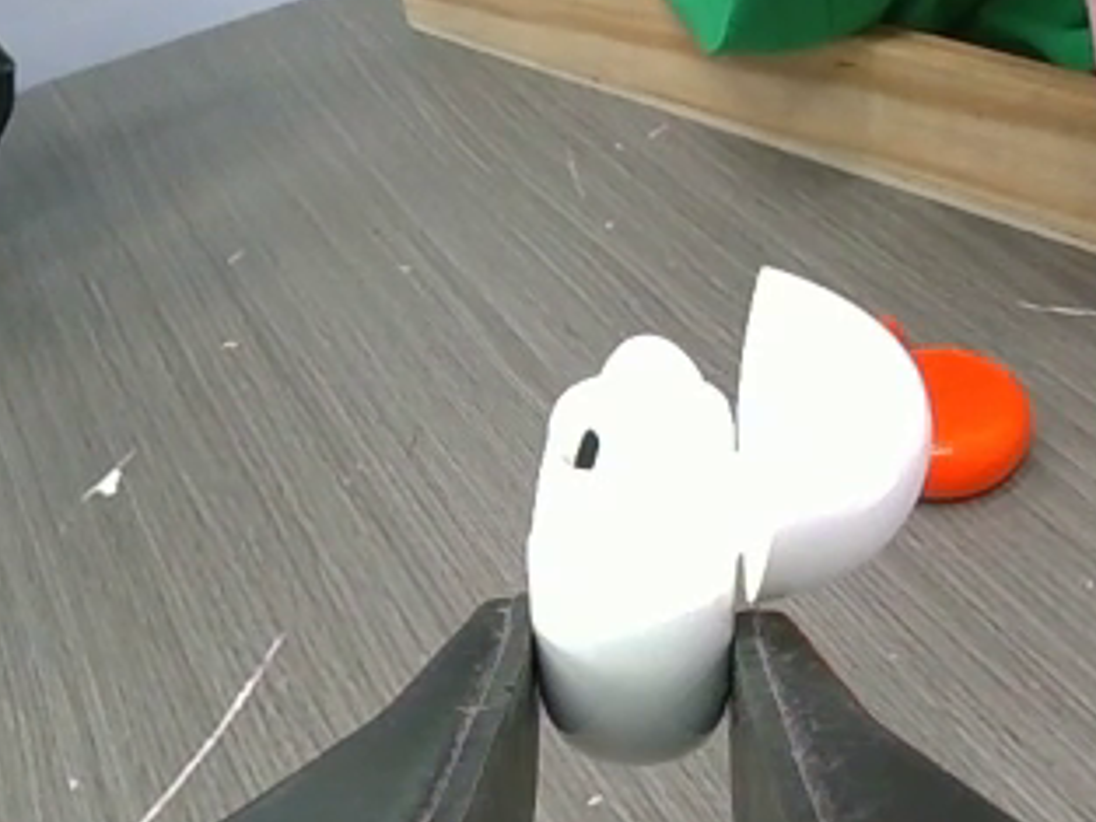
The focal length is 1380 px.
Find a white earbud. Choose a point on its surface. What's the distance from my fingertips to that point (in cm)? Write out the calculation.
Where the fingertips would meet: at (633, 635), depth ≈ 14.9 cm
White earbud: at (684, 505), depth ≈ 13.1 cm
Forward = object depth − fingertip depth = 13.1 − 14.9 = -1.8 cm
Right of the fingertips ≈ 0.5 cm
Down from the fingertips ≈ -1.5 cm
Straight-line distance = √(forward² + right² + down²) = √((-1.8)² + 0.5² + (-1.5)²) = 2.4 cm
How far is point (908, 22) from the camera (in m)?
0.46
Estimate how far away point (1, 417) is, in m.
0.44
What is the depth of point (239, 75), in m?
0.62
